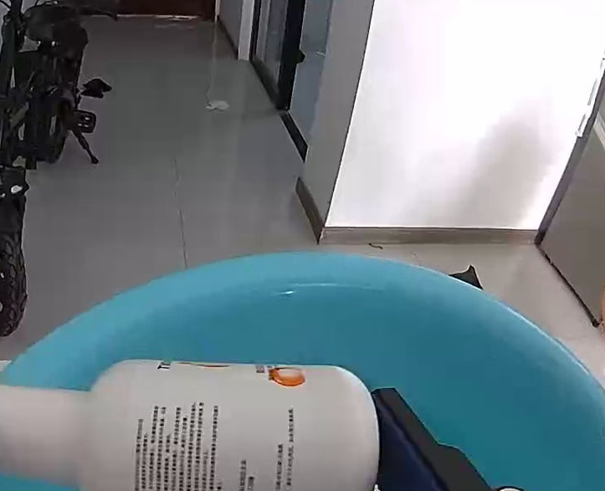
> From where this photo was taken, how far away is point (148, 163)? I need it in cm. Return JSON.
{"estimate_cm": 192.9}
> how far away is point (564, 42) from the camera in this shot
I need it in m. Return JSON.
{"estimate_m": 1.450}
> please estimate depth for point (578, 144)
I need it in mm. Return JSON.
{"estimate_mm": 1706}
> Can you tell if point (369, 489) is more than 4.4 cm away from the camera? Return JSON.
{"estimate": true}
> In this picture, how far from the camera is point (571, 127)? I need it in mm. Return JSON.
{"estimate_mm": 1690}
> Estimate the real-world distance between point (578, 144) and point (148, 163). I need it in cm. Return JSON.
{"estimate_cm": 167.0}
